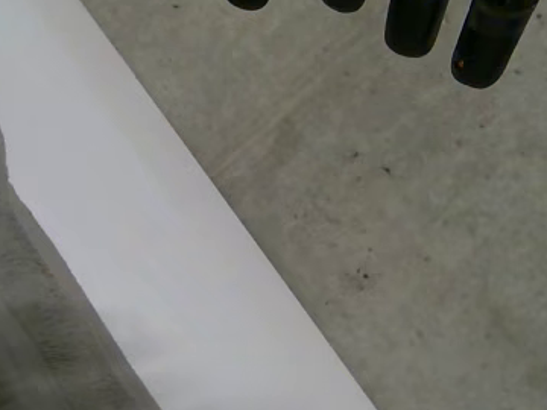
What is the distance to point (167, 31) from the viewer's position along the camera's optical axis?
0.779 metres

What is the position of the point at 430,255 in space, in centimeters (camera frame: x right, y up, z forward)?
(16.4, -5.4, 64.2)

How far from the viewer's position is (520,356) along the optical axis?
604 mm

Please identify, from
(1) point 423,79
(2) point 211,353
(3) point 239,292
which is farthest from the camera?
(1) point 423,79

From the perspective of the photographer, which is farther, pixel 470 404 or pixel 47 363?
pixel 470 404

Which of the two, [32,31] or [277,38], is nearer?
[32,31]

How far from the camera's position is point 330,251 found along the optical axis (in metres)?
0.678

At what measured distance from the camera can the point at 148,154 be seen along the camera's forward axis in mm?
593

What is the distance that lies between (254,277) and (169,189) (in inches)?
4.86

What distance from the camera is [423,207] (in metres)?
0.650

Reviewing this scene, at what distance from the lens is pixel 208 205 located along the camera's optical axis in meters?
0.642

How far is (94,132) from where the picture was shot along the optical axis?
50.8 cm

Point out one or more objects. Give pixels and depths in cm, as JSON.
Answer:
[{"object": "desk", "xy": [249, 407], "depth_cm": 39.2}]

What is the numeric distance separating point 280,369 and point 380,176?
27.0 centimetres

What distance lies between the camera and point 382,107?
26.59 inches

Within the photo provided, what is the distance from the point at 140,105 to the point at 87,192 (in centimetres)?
31.4

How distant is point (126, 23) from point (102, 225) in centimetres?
48.9

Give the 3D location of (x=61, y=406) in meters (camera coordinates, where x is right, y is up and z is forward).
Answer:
(-0.089, -0.085, 0.244)
